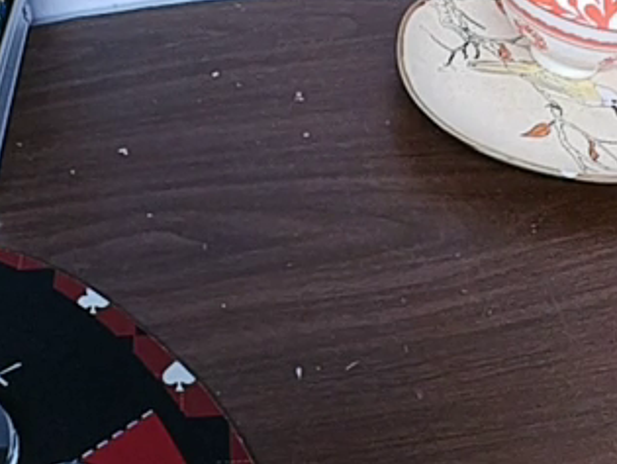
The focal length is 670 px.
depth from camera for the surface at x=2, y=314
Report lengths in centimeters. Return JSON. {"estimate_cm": 29.6}
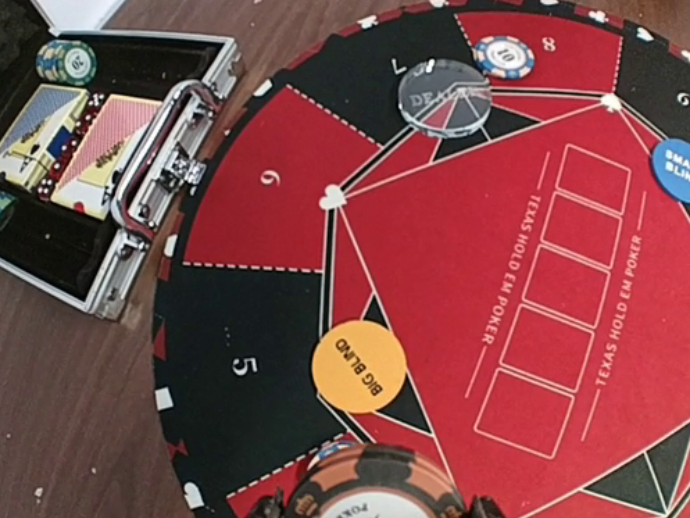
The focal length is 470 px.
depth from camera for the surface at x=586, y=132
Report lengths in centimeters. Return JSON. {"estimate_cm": 26.9}
